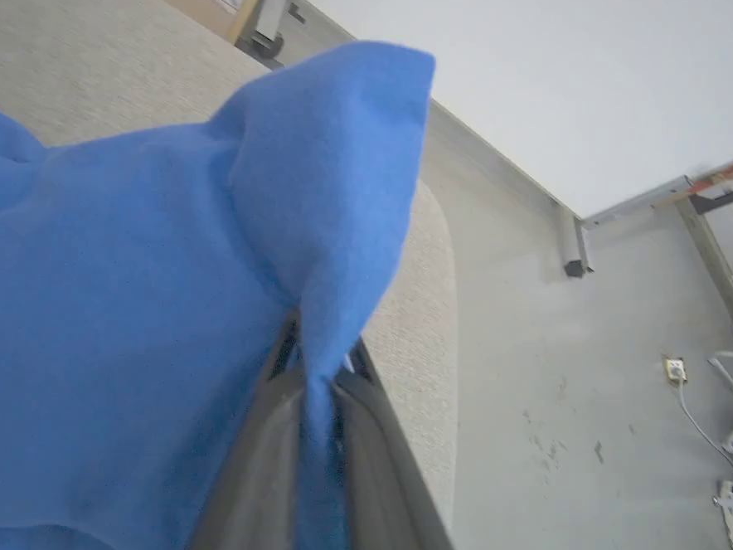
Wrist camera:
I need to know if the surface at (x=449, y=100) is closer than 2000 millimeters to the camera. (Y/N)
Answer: Y
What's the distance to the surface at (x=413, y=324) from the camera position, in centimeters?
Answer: Around 34.4 centimeters
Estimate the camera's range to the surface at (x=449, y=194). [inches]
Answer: Around 47.3 inches
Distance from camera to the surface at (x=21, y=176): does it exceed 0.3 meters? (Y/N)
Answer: N
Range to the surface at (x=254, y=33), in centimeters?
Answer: Around 78.6 centimeters
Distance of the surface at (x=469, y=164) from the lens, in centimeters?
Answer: Around 131.4 centimeters
